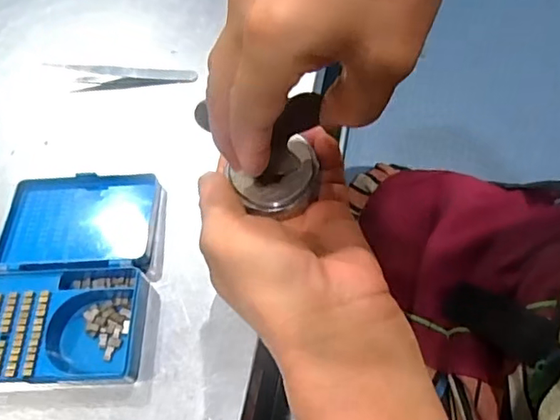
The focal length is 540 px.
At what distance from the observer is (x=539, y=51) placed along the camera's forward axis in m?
1.289

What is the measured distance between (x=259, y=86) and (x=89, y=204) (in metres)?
0.238

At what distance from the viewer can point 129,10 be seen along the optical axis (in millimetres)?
486

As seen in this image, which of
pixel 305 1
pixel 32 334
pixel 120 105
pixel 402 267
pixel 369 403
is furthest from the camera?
pixel 402 267

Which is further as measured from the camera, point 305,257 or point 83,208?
point 83,208

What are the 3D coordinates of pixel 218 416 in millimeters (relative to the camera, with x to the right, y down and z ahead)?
(-36, 123, 324)

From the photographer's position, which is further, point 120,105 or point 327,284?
point 120,105

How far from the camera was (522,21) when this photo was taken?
1.236 metres

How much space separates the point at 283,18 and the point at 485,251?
360 mm

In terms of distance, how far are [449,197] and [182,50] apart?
0.985 feet

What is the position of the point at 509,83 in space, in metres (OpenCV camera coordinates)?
(0.578, -0.318, 1.329)

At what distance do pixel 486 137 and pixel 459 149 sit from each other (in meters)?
0.069

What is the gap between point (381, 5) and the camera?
18.3 cm

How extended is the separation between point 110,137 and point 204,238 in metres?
0.228

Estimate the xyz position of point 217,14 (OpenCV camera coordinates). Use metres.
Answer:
(-0.055, -0.171, 0.474)

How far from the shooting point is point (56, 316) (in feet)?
1.115

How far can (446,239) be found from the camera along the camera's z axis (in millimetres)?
510

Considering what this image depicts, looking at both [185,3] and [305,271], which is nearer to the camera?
[305,271]

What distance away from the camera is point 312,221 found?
0.895 ft

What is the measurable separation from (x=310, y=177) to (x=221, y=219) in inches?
2.38

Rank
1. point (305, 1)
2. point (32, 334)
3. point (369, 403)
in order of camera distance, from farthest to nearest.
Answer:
point (32, 334) > point (369, 403) > point (305, 1)

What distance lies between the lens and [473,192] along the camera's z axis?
1.833 ft

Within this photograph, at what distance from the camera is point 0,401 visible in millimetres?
336
